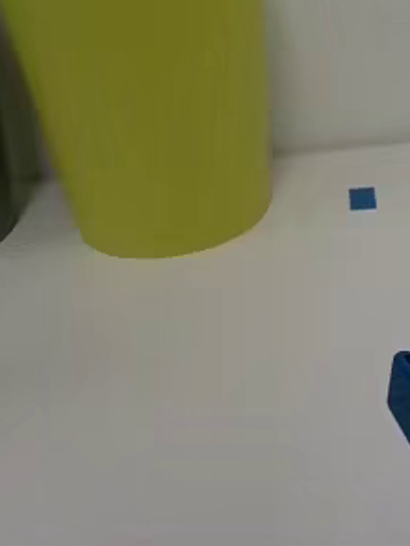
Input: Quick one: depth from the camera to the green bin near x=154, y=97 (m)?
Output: 0.472 m.
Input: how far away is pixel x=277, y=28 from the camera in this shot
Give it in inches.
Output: 24.2 in.
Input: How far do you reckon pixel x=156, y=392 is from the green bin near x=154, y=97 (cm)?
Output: 19.2 cm.
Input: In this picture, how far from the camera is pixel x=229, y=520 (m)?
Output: 0.329 m.
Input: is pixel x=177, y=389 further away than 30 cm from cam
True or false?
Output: True.
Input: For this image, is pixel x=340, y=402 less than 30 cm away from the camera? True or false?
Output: False.
